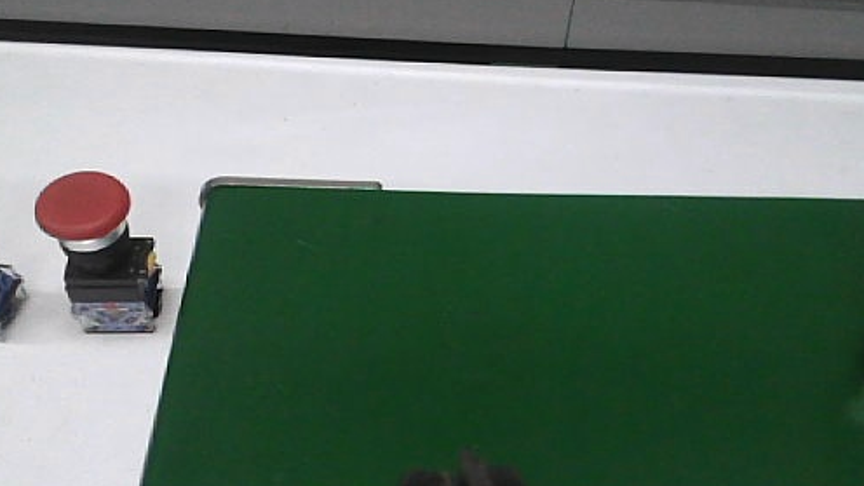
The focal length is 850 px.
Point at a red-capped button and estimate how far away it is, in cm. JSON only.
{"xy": [81, 206], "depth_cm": 36.0}
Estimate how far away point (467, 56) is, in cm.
55.4
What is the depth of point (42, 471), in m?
0.368
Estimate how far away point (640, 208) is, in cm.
38.4
